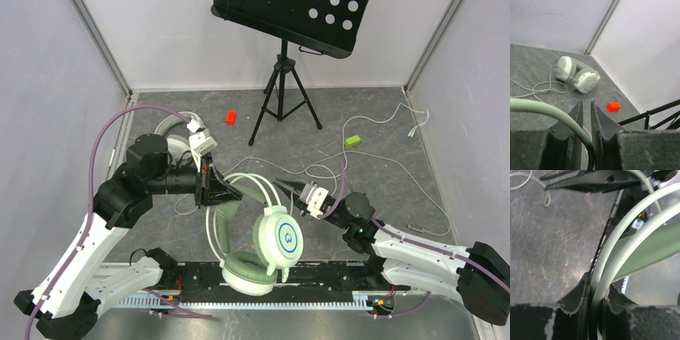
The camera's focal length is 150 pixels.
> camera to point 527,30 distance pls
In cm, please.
Roughly 70 centimetres
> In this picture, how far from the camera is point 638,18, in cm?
Roughly 75 centimetres
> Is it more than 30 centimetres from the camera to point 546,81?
Yes
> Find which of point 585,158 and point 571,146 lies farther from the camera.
Point 585,158
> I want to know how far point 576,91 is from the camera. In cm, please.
Roughly 60 centimetres
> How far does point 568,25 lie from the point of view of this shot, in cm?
Roughly 80 centimetres
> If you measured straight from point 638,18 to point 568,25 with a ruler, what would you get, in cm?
Roughly 35 centimetres
